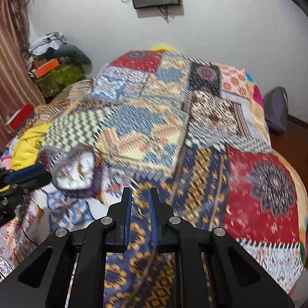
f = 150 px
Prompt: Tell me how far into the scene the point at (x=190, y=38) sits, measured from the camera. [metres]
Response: around 0.964 metres

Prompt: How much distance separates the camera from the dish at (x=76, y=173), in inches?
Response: around 9.3 inches

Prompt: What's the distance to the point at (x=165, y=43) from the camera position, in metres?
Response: around 1.074 metres

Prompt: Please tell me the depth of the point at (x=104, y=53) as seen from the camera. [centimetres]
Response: around 126.0 centimetres

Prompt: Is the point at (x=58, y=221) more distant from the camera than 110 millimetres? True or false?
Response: true

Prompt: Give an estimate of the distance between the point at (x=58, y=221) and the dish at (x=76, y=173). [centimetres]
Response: around 9.5 centimetres

